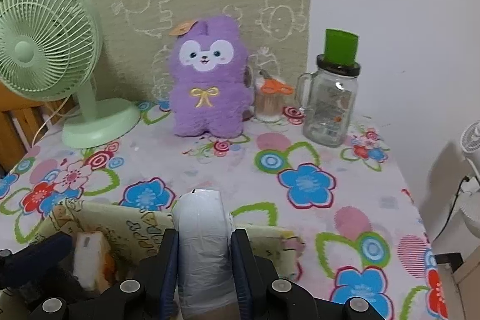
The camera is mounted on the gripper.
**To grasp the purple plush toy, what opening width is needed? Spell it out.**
twelve centimetres

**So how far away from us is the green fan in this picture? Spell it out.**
twenty-nine centimetres

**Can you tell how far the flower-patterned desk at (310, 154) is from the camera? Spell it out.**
thirty-eight centimetres

